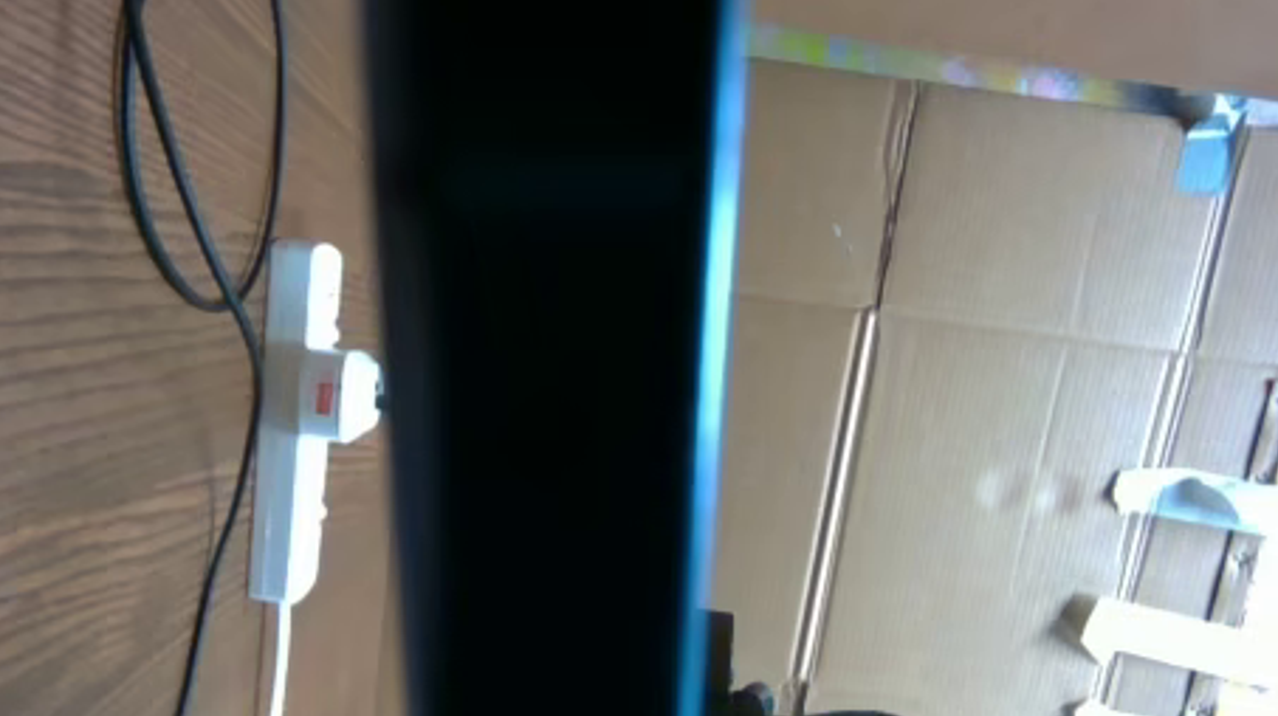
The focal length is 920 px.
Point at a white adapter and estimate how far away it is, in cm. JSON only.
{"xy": [323, 381], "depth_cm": 48.7}
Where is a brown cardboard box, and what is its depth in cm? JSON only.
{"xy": [1096, 297], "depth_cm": 86.9}
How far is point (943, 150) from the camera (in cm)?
85.3
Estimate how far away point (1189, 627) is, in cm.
92.4
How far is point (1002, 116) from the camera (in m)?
0.844
